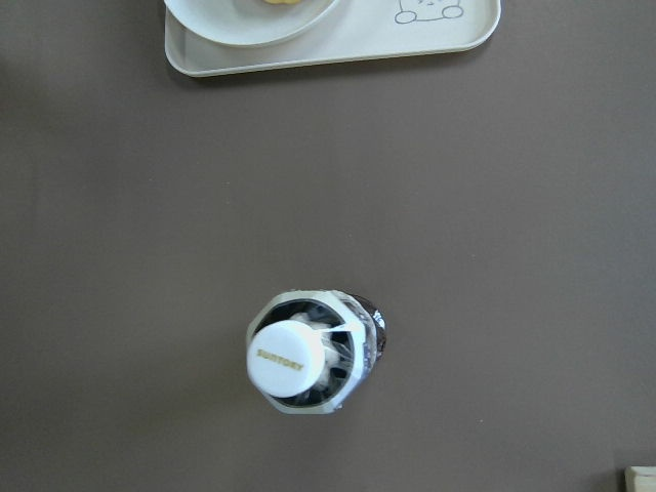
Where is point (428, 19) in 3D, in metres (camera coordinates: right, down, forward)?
(0.089, -0.199, 0.421)

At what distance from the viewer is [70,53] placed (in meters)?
0.48

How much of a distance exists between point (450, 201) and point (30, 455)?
43.9 centimetres

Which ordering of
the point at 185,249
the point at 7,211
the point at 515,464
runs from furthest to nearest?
the point at 7,211 → the point at 185,249 → the point at 515,464

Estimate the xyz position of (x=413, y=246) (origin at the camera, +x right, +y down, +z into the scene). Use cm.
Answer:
(7.1, 0.2, 39.7)

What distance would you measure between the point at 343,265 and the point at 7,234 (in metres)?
0.33

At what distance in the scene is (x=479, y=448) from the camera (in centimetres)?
36.8

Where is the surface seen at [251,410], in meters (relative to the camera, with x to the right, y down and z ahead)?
(-0.066, 0.140, 0.401)

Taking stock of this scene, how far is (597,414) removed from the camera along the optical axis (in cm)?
35.8

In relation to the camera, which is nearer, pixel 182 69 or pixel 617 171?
pixel 617 171

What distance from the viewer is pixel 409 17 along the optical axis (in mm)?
424

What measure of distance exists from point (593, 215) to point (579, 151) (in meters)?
0.05

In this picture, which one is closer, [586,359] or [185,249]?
[586,359]

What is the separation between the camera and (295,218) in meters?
0.42

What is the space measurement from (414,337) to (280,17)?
31.4cm

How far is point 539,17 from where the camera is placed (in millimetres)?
405

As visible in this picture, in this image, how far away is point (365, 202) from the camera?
40.9cm

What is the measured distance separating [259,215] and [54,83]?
26.2cm

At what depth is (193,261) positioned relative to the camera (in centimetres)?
42.8

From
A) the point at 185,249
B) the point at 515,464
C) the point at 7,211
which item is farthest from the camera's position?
the point at 7,211

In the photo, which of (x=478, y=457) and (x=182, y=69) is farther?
(x=182, y=69)

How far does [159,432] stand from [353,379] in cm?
26.1

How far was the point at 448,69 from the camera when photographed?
413 mm
